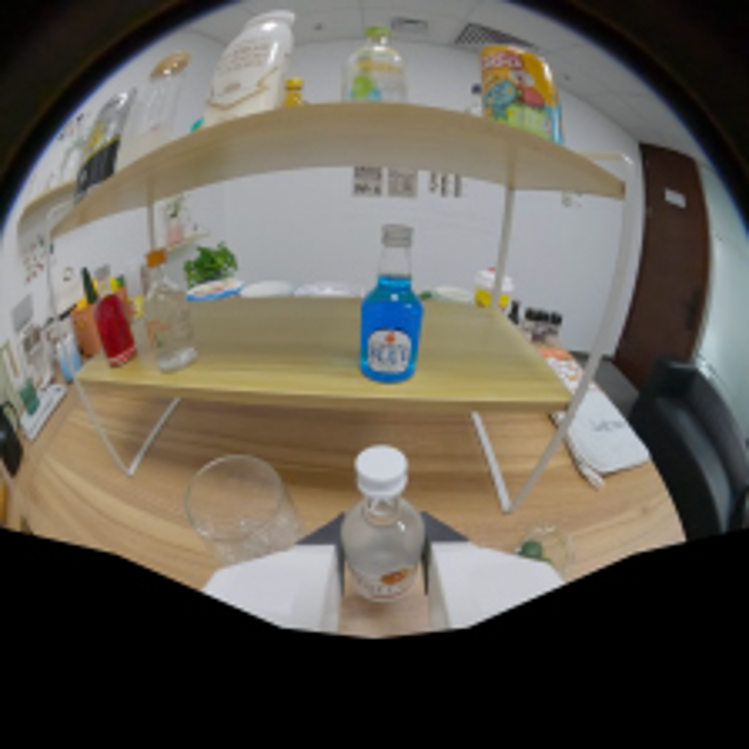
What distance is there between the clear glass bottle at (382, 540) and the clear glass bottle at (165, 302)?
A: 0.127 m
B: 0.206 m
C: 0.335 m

B

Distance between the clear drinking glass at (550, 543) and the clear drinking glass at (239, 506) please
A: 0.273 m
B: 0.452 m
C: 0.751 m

A

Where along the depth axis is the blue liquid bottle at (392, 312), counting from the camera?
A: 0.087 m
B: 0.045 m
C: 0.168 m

C

